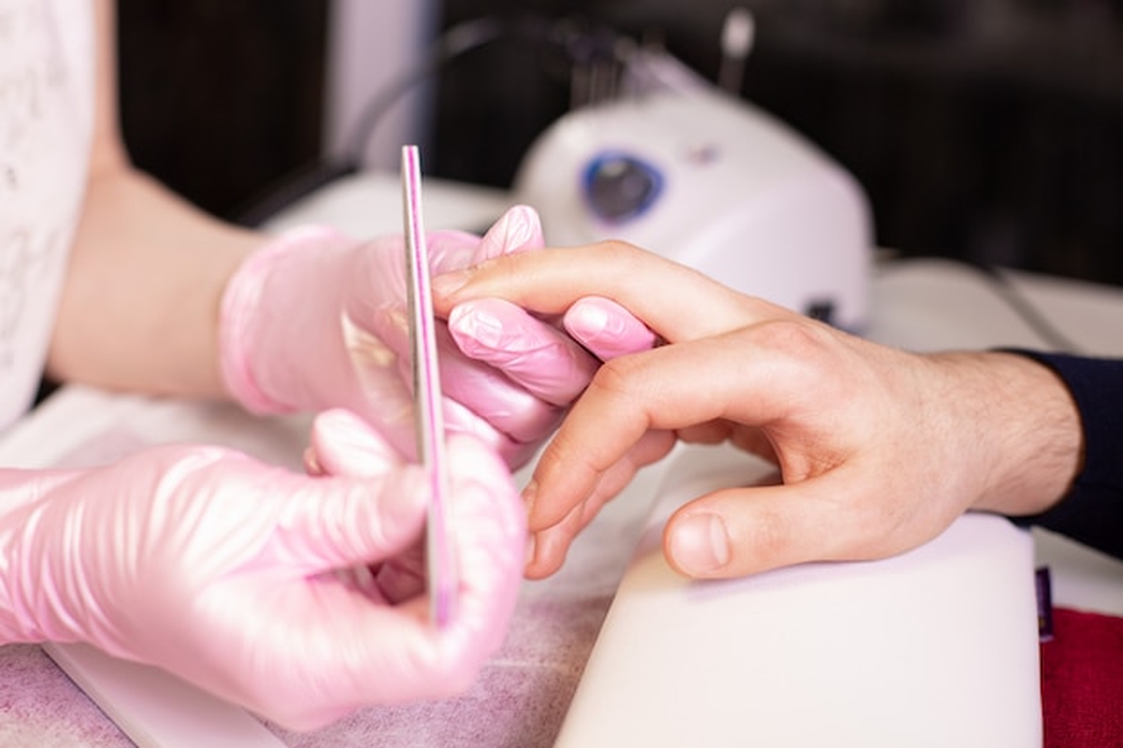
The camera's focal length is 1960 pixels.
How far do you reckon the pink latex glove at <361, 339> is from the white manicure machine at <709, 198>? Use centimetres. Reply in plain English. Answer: The distance of the pink latex glove at <361, 339> from the white manicure machine at <709, 198> is about 27.1 centimetres.
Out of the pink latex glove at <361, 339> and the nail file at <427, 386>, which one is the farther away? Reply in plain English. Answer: In this photo, of the pink latex glove at <361, 339> and the nail file at <427, 386>, the more distant one is the pink latex glove.
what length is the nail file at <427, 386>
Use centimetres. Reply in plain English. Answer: The true length of the nail file at <427, 386>, not its pixel size, is 14.6 centimetres.
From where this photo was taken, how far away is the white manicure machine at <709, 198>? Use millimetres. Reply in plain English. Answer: In camera coordinates, the white manicure machine at <709, 198> has a depth of 973 millimetres.
